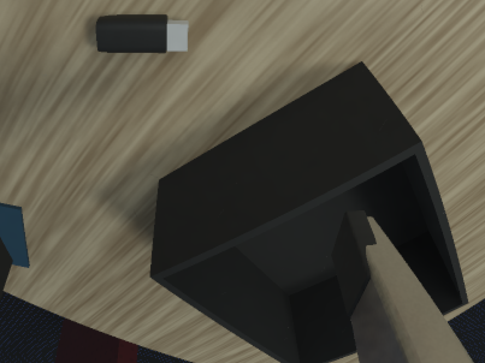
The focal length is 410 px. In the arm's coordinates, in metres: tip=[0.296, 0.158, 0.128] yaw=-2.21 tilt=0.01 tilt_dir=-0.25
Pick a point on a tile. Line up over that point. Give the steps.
Tile: pixel (0, 213)
Where the gripper would land: (178, 52)
Error right in the picture: about -0.129 m
Error up in the picture: about -0.103 m
Picture right, in the arm's axes = (cos(yaw), sin(yaw)) = (cos(-2.21), sin(-2.21)) = (-0.597, -0.803)
Picture up, in the arm's axes = (-sin(yaw), cos(yaw)) = (0.803, -0.597)
Move = error right * picture right + error up * picture up = -0.129 * (-0.597, -0.803) + (-0.103) * (0.803, -0.597) = (-0.006, 0.165) m
Goal = tip + move = (0.296, 0.158) + (-0.006, 0.165) = (0.290, 0.323) m
Distance to move = sqrt((-0.006)^2 + 0.165^2) = 0.165 m
Lined up before the move (within 0.02 m)? 0.165 >= 0.02, so no
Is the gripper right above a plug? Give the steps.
Plug: pixel (141, 34)
Where the gripper would land: (178, 52)
Error right in the picture: about -0.015 m
Error up in the picture: about 0.015 m
Picture right, in the arm's axes = (cos(yaw), sin(yaw)) = (cos(-2.21), sin(-2.21)) = (-0.597, -0.803)
Picture up, in the arm's axes = (-sin(yaw), cos(yaw)) = (0.803, -0.597)
Move = error right * picture right + error up * picture up = -0.015 * (-0.597, -0.803) + 0.015 * (0.803, -0.597) = (0.021, 0.003) m
Goal = tip + move = (0.296, 0.158) + (0.021, 0.003) = (0.317, 0.161) m
Distance to move = sqrt(0.021^2 + 0.003^2) = 0.021 m
Lined up (within 0.02 m)? 0.021 >= 0.02, so no
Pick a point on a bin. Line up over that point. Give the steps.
Bin: pixel (293, 257)
Where the gripper would land: (178, 52)
Error right in the picture: about 0.072 m
Error up in the picture: about -0.154 m
Picture right, in the arm's axes = (cos(yaw), sin(yaw)) = (cos(-2.21), sin(-2.21)) = (-0.597, -0.803)
Picture up, in the arm's axes = (-sin(yaw), cos(yaw)) = (0.803, -0.597)
Move = error right * picture right + error up * picture up = 0.072 * (-0.597, -0.803) + (-0.154) * (0.803, -0.597) = (-0.167, 0.034) m
Goal = tip + move = (0.296, 0.158) + (-0.167, 0.034) = (0.129, 0.192) m
Distance to move = sqrt((-0.167)^2 + 0.034^2) = 0.170 m
Lined up before the move (within 0.02 m)? 0.170 >= 0.02, so no
